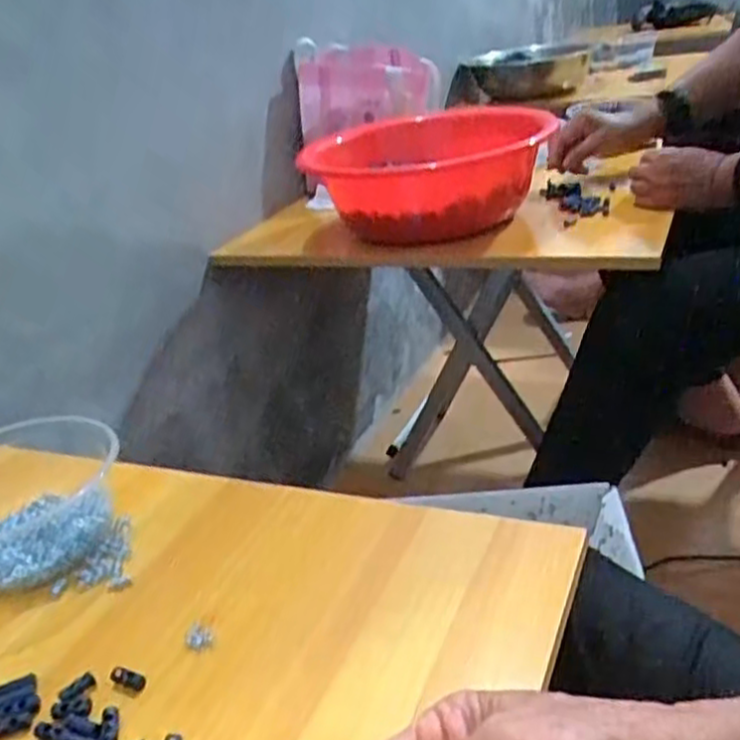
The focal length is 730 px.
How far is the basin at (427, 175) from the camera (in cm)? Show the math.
Edge pixels: (296, 164), (559, 122)
Real size ≈ 35.8 cm
Size in the image = √((559 - 296)² + (164 - 122)²) = 266 px
Distance = focal length × real size / size in the image = 730 × 35.8 / 266 = 98.2 cm
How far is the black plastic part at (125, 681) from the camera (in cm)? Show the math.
Edge pixels: (110, 673), (145, 686)
Real size ≈ 1.9 cm
Size in the image = √((145 - 110)² + (686 - 673)²) = 37 px
Distance = focal length × real size / size in the image = 730 × 1.9 / 37 = 37.5 cm
